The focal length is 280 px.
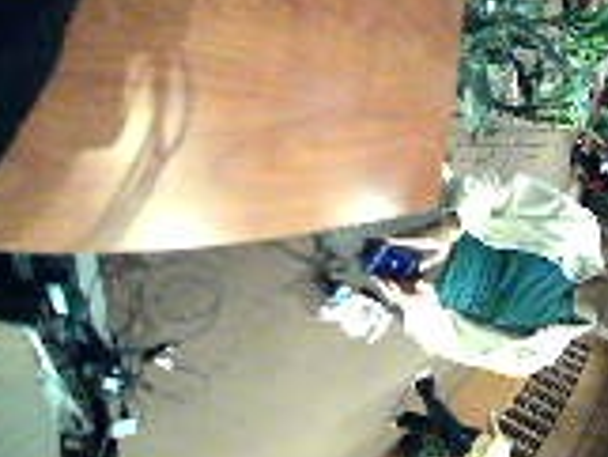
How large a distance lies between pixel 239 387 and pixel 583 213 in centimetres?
163.5

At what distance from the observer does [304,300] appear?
1.431 meters

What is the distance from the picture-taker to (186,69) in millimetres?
163

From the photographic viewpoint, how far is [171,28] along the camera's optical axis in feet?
0.477

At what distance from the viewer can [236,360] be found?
54.15 inches

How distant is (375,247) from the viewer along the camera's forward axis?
568mm

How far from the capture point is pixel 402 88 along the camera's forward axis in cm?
25.7

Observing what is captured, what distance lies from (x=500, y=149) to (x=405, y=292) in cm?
198.2

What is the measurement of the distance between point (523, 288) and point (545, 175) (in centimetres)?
313.2

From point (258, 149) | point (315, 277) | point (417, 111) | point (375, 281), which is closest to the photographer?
point (258, 149)

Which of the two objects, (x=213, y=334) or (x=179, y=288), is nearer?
(x=179, y=288)

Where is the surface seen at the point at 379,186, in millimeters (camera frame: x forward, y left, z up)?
(294, -80, 42)

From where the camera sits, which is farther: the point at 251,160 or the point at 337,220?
the point at 337,220

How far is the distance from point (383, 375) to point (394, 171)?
7.984 feet

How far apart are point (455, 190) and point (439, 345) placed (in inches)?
17.74

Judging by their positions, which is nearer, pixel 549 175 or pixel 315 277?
pixel 315 277

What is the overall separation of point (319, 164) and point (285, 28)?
0.388 ft

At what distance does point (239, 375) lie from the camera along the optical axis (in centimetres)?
143.2

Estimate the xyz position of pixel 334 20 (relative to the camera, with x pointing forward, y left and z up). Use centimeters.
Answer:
(19.2, -2.2, 17.1)

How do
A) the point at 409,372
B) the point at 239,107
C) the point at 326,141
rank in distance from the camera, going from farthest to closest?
the point at 409,372, the point at 326,141, the point at 239,107

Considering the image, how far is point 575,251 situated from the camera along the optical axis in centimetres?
51.5

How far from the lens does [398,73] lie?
0.246m

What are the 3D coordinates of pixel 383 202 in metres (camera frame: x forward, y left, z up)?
(0.306, -0.087, 0.027)
